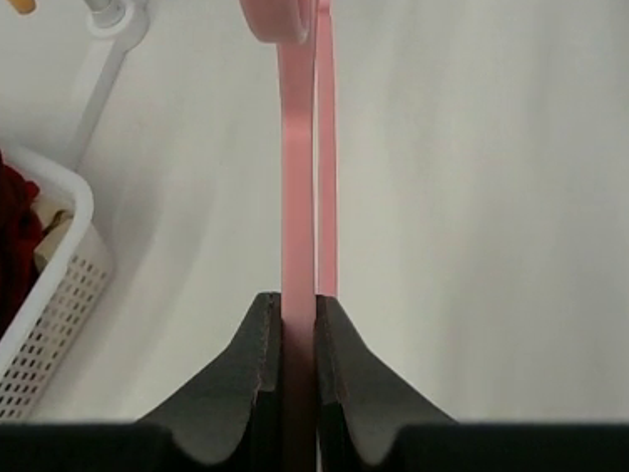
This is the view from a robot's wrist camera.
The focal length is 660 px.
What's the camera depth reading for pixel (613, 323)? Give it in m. 0.430
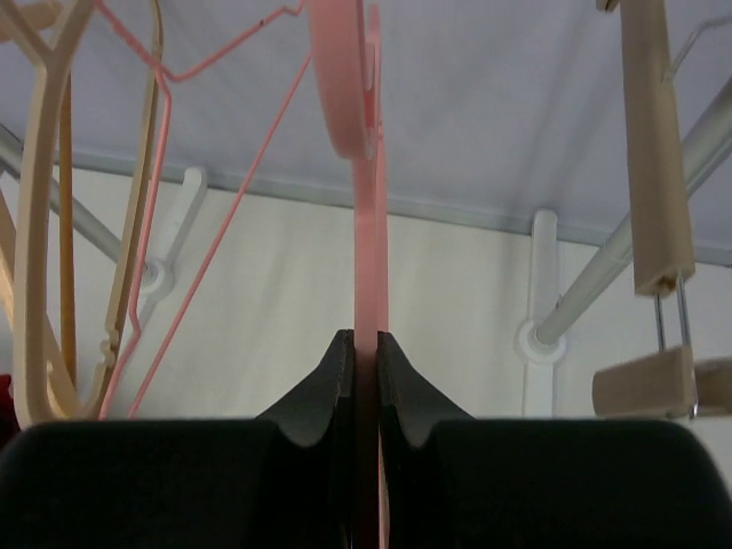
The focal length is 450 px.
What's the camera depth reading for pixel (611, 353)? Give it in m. 0.547
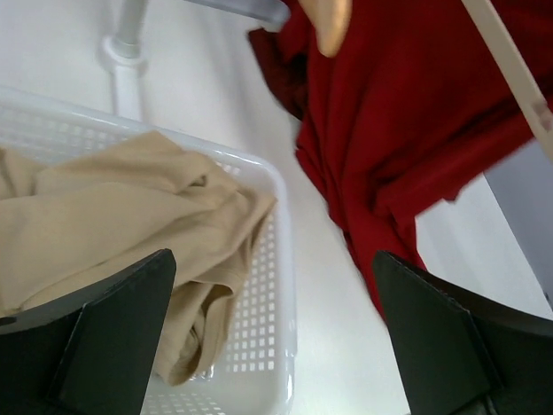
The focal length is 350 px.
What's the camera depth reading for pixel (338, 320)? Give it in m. 0.459
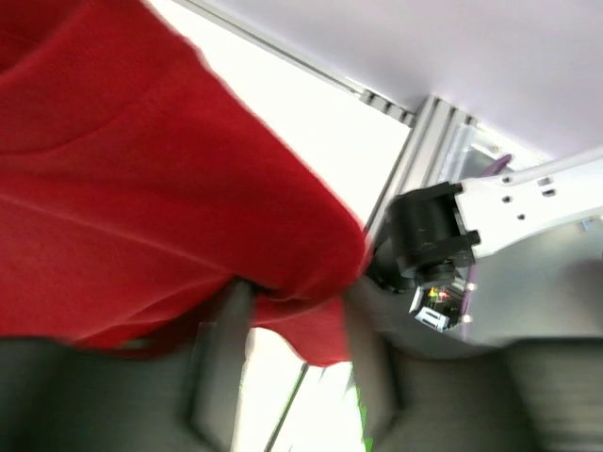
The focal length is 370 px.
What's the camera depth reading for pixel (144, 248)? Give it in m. 0.138
